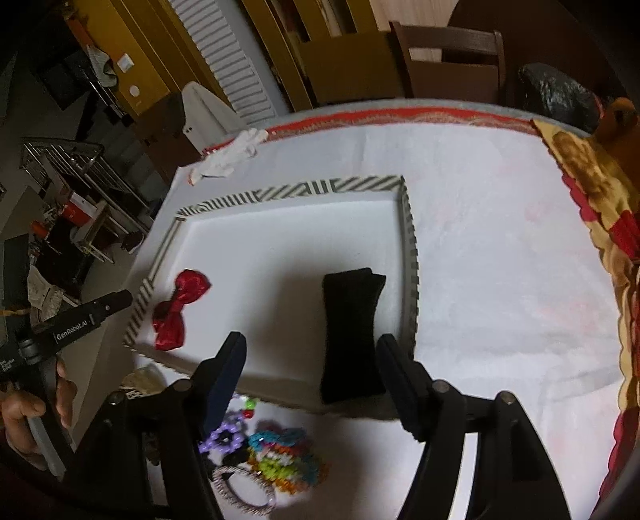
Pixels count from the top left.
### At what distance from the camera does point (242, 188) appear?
about 0.375m

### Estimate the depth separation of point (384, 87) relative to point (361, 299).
about 0.468m

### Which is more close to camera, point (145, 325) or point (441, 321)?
point (441, 321)

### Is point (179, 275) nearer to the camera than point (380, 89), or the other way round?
point (179, 275)

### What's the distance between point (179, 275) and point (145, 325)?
about 0.092m

